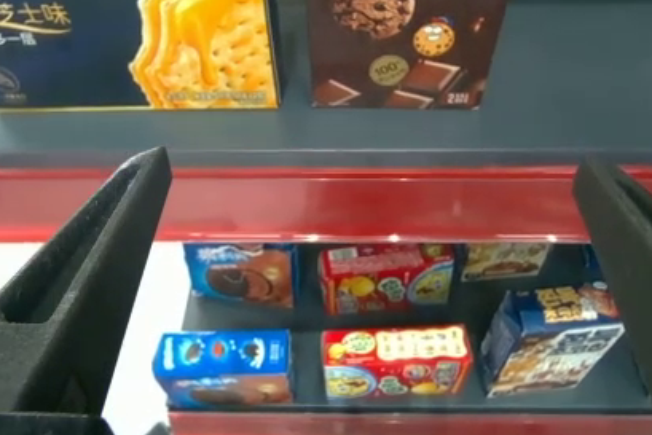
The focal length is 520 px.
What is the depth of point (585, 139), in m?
0.271
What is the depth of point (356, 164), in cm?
26.9
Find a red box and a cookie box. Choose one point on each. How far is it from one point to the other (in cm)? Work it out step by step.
Red box: pixel (378, 276), depth ≈ 60.9 cm
Cookie box: pixel (219, 368), depth ≈ 53.3 cm
Gap across the image ≈ 19.1 cm
Depth gap = 60.9 - 53.3 = 7.6 cm
Straight-line distance = √(gap across the image² + depth gap²) = √(19.1² + 7.6²) = 20.6 cm
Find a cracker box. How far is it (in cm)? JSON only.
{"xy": [101, 5], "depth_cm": 25.1}
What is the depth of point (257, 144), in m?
0.271
